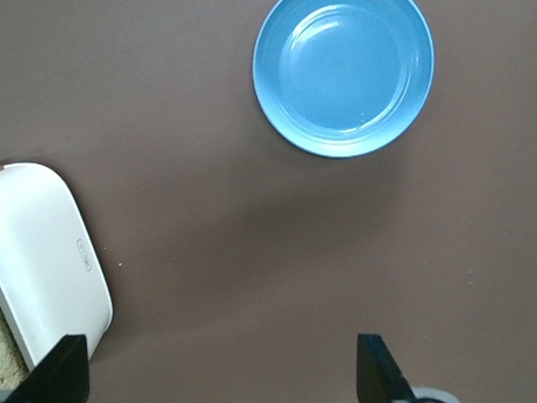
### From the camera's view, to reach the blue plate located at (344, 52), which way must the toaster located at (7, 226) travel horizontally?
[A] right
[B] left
[A]

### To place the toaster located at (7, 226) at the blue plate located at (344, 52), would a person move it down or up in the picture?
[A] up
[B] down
[A]

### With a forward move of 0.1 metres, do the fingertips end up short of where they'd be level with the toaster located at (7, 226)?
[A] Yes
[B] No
[A]

